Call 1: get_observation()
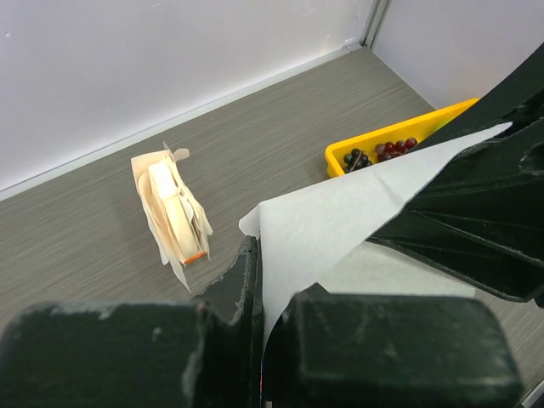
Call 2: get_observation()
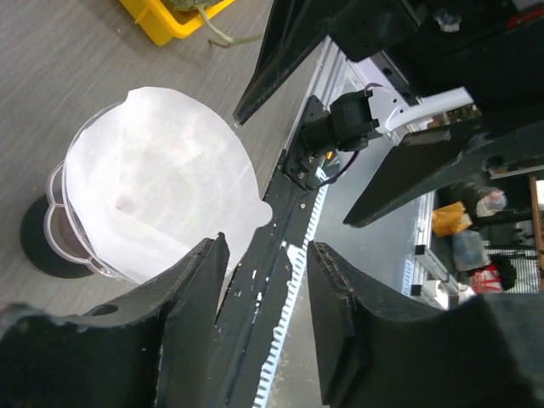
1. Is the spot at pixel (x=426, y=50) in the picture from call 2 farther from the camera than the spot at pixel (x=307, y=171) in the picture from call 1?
Nope
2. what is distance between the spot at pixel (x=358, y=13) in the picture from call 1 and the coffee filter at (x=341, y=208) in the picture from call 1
794 millimetres
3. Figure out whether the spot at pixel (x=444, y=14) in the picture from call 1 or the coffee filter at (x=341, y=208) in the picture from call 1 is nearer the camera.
The coffee filter at (x=341, y=208) in the picture from call 1
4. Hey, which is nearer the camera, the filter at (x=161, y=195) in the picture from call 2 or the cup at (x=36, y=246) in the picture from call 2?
The filter
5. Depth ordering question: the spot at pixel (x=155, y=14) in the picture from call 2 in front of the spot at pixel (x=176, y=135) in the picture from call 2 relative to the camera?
Nope
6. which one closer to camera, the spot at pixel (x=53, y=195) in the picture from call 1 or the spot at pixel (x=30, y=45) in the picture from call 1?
The spot at pixel (x=30, y=45) in the picture from call 1
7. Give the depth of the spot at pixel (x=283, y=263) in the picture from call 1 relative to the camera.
110 millimetres
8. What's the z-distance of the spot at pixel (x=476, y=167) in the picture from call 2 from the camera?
169 millimetres
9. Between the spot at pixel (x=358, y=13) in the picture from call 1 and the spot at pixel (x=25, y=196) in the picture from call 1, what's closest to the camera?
The spot at pixel (x=25, y=196) in the picture from call 1
